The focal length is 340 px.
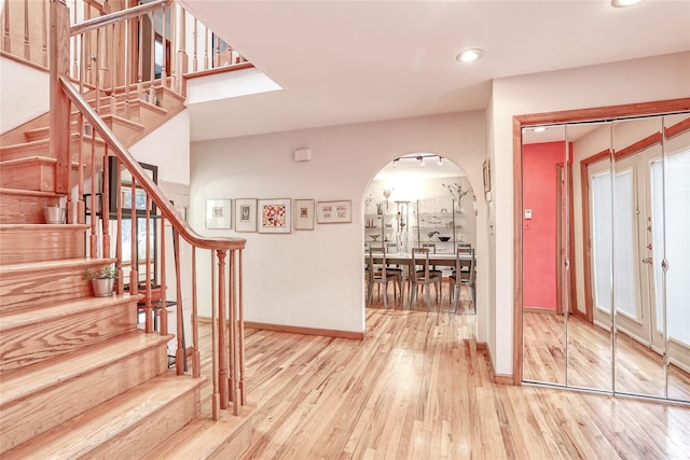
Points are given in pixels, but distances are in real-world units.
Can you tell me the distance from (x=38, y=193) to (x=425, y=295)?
220 inches

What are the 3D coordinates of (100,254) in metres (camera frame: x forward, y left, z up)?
(2.32, 1.65, -0.17)

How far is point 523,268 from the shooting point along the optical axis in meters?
2.68

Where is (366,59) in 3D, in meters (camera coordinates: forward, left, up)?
(2.41, -0.15, 1.20)

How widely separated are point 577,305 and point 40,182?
12.5ft

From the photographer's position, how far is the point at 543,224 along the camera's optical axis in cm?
271

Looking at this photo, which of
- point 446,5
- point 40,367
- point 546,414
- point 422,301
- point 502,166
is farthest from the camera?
point 422,301

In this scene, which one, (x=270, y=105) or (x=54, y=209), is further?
(x=270, y=105)

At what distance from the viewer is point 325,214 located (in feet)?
13.3

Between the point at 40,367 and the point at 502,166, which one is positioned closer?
the point at 40,367

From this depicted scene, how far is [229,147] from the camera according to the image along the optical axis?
4535 mm

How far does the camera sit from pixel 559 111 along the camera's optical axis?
2562 mm

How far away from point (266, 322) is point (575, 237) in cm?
341

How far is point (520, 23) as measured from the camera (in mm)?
1973

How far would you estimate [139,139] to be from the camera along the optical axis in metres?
2.77

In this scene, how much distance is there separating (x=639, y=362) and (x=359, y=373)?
210cm

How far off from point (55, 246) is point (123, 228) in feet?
2.46

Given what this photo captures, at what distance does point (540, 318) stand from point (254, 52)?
9.46ft

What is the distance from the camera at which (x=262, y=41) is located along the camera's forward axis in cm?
219

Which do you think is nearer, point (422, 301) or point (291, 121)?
point (291, 121)

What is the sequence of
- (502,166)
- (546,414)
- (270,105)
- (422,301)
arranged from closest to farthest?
1. (546,414)
2. (502,166)
3. (270,105)
4. (422,301)

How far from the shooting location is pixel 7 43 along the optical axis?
2672 millimetres

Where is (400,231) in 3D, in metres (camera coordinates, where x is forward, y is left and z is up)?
(8.84, -1.43, -0.03)
